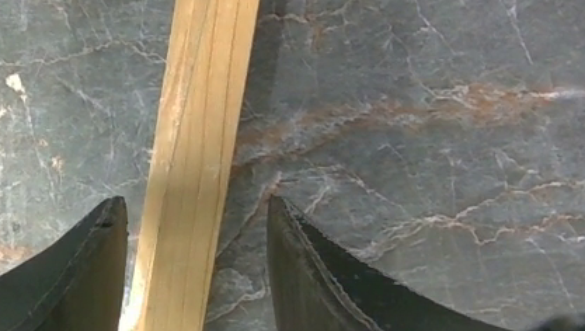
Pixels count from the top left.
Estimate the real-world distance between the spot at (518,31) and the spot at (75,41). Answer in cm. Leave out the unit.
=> 11.4
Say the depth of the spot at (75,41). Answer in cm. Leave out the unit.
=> 15.4
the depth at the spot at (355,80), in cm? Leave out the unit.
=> 16.0
